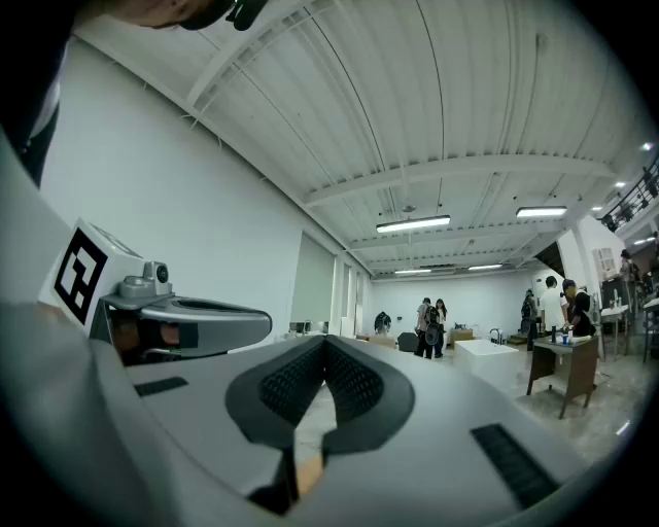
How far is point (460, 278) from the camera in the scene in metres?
4.214

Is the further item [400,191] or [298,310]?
[298,310]

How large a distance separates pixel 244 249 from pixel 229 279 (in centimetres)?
37.1

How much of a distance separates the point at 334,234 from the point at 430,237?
6.889 feet

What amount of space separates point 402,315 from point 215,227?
5349 mm

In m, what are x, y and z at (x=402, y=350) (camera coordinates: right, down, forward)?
(1.575, 1.885, 2.814)

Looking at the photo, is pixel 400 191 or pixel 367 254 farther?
pixel 367 254

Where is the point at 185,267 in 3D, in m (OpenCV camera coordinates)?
(-1.192, 0.053, 1.046)

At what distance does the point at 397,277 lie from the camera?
4.902 metres

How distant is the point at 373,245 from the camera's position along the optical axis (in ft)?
11.708

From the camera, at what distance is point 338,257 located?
12.772 feet

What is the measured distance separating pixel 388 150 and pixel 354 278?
3.592 meters

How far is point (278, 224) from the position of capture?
206.6 cm

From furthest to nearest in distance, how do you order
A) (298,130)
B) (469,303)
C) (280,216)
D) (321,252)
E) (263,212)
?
(469,303) → (321,252) → (280,216) → (263,212) → (298,130)

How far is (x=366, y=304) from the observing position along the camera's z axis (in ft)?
16.184

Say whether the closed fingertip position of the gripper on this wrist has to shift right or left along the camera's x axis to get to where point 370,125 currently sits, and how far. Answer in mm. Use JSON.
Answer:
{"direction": "right", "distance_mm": 433}

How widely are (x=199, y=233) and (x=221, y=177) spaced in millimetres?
660

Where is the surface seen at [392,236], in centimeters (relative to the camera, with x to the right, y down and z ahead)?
(149.6, -56.1, 335.6)

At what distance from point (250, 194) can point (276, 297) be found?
4.386 ft

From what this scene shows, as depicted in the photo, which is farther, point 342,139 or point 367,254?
point 367,254

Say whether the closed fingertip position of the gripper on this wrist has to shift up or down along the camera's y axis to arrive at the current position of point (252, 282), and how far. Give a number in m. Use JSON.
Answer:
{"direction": "down", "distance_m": 0.192}

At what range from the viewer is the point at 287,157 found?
1688 mm

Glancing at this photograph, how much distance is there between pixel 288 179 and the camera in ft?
6.556

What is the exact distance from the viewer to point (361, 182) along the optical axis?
1863mm

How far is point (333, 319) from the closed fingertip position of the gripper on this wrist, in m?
3.607

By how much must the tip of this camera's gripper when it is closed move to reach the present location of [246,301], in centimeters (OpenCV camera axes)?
(-86.1, 38.3, 143.7)

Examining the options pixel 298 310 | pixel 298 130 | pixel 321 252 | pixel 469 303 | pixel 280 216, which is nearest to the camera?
pixel 298 130
